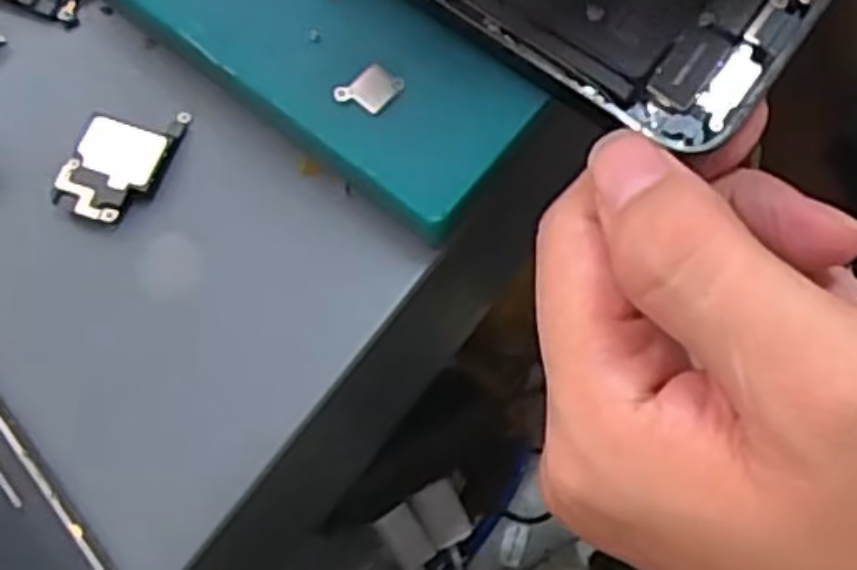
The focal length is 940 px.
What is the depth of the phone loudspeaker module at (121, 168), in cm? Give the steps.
Edge pixels: (178, 113), (115, 223)
True span ≈ 2.8 cm
Span in pixels = √((178 − 115)² + (223 − 113)²) = 127 px
Distance = focal length × true span ÷ span in pixels = 940 × 2.8 ÷ 127 = 20.7 cm
